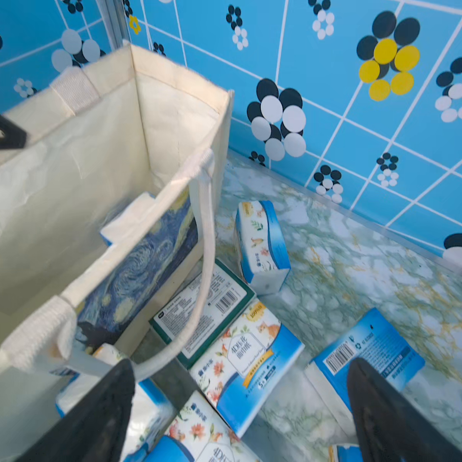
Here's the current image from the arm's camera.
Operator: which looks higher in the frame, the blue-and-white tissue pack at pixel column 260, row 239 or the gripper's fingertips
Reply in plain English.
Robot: The blue-and-white tissue pack at pixel column 260, row 239 is higher in the frame.
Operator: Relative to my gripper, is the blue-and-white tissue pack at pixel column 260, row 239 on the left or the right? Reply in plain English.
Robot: Right.
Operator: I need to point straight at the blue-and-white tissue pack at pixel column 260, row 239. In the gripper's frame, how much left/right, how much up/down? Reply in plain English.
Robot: Move 2 inches right and 5 inches down.
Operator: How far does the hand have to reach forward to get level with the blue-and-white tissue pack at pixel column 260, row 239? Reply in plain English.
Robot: Close to 12 inches.
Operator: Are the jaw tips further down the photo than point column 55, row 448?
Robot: No.
